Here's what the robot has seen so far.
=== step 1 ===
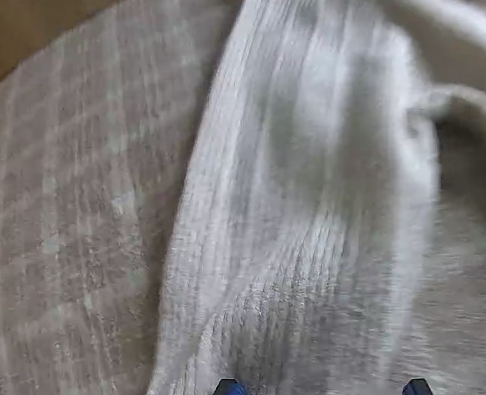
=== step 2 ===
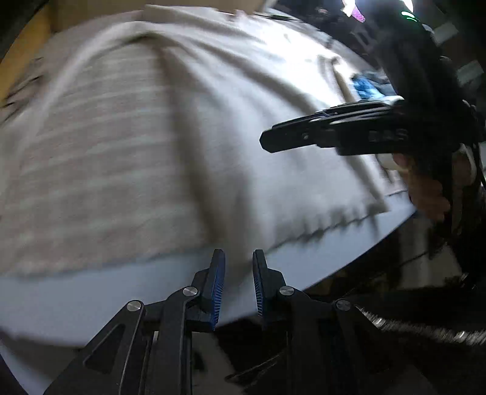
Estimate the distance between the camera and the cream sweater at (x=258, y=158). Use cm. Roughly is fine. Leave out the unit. 19
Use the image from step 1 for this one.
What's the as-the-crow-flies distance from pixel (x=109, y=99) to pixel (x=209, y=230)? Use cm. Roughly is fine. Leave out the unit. 14
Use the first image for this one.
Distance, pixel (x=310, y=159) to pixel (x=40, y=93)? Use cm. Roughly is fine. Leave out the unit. 25
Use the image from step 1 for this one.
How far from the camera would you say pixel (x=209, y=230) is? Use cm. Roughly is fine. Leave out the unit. 17
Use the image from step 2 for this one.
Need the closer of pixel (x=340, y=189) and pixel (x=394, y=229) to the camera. pixel (x=340, y=189)
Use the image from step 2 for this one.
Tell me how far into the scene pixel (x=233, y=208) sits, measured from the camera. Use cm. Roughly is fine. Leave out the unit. 17
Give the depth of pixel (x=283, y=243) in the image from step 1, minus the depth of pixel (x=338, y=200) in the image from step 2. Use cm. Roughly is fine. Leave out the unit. -8
